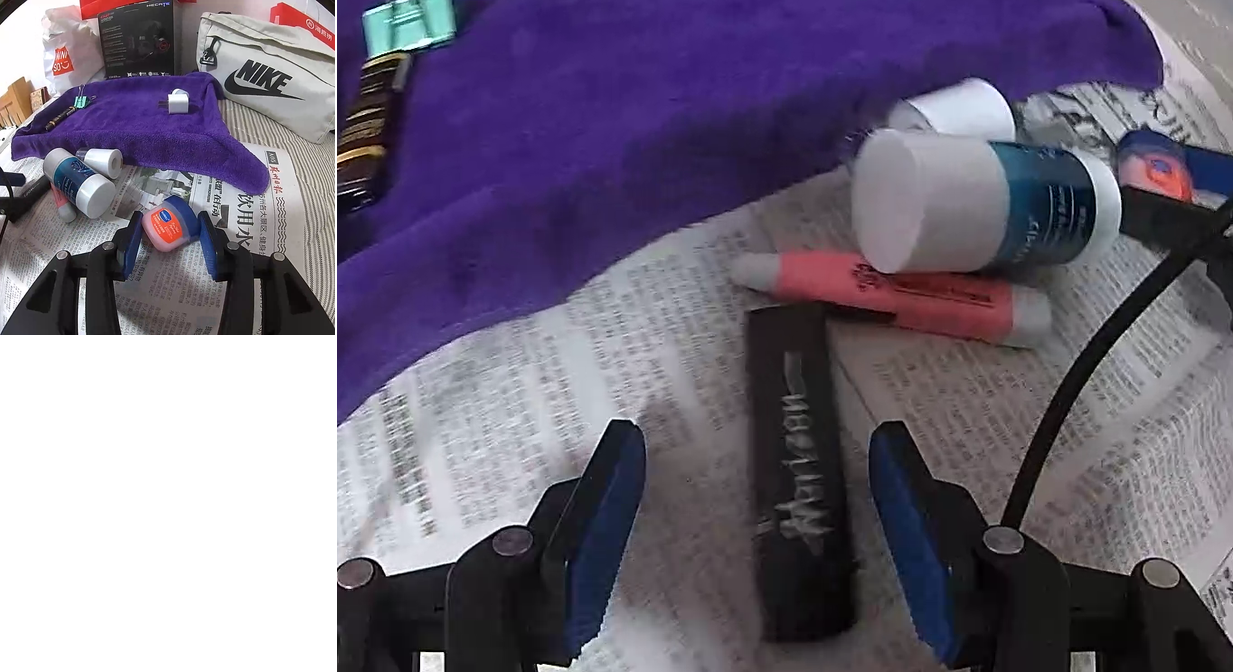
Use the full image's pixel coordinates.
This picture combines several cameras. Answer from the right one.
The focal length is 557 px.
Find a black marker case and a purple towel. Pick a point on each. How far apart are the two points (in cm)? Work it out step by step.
Black marker case: pixel (799, 478), depth ≈ 11.4 cm
Purple towel: pixel (603, 101), depth ≈ 17.5 cm
Difference across the image ≈ 12.1 cm
Depth difference = 17.5 − 11.4 = 6.1 cm
Total distance = √(difference across the image² + depth difference²) = √(12.1² + 6.1²) = 13.6 cm
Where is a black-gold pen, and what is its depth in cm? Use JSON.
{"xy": [357, 135], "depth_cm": 15.4}
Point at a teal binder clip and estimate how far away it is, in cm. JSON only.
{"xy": [410, 21], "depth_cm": 18.1}
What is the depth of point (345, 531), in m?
0.107
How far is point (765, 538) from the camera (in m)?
0.107
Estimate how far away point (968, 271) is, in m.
0.142
